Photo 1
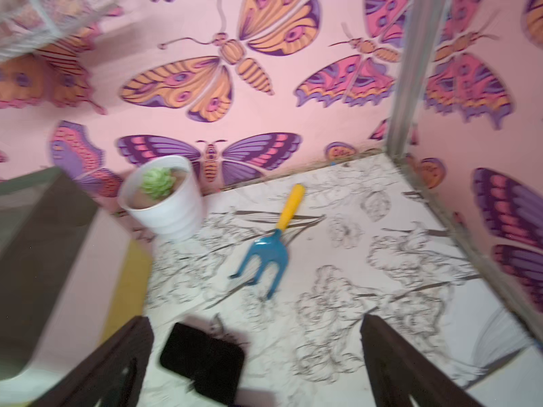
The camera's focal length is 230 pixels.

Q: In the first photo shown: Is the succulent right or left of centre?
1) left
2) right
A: 1
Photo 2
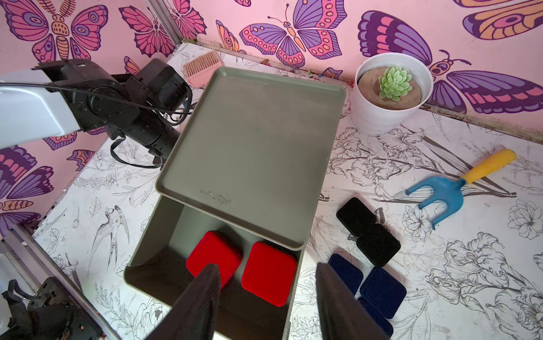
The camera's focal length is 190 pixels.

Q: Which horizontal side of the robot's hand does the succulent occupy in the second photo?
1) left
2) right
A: 2
